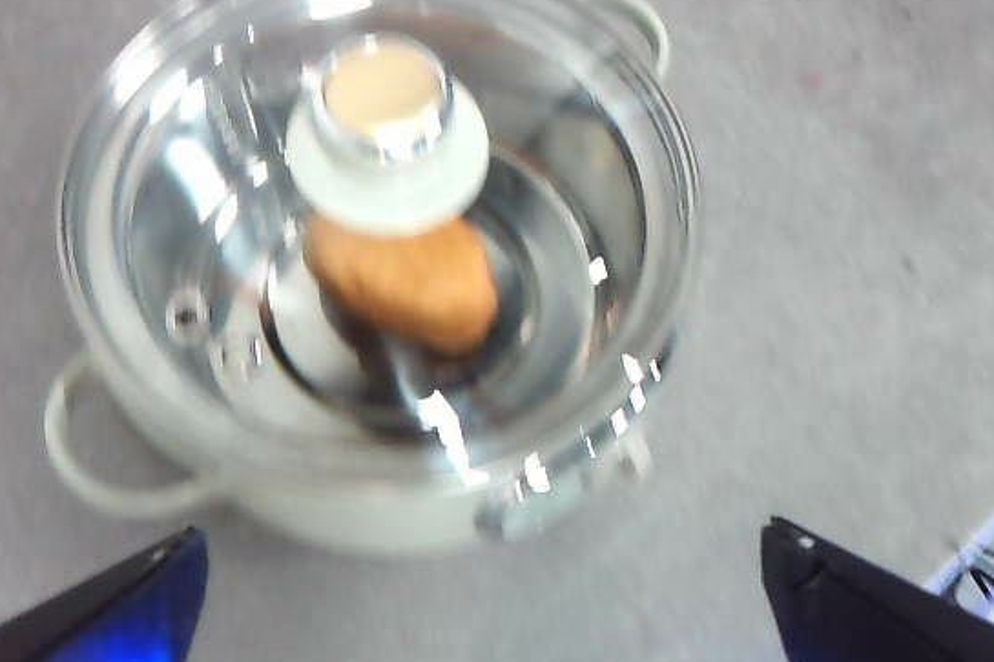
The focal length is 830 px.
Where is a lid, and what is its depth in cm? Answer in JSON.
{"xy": [376, 99], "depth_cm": 26.7}
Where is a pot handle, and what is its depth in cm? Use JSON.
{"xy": [637, 6], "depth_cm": 38.1}
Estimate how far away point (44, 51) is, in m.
0.500
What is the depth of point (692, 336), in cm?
46.2
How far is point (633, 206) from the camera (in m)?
0.354
